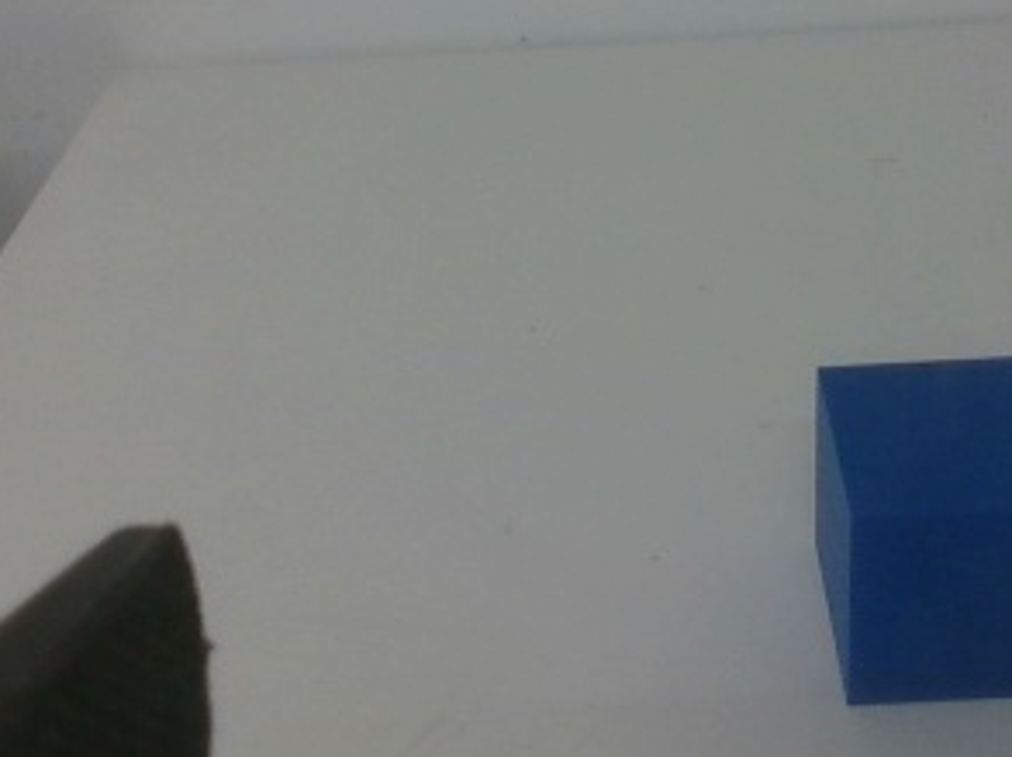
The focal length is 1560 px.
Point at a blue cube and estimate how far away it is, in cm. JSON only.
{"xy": [961, 478], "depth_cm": 30.0}
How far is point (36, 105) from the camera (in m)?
0.636
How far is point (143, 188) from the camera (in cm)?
54.3
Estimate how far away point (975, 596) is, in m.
0.304
